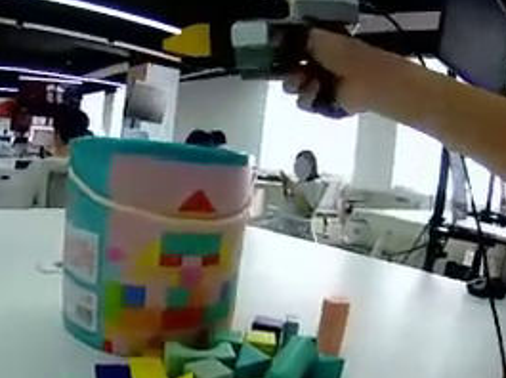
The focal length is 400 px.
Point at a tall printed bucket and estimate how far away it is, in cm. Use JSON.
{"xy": [157, 210], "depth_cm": 34.4}
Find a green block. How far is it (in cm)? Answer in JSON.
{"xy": [289, 367], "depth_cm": 32.3}
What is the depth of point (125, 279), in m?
0.35
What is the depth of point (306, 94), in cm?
35.9
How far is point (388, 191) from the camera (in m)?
4.59
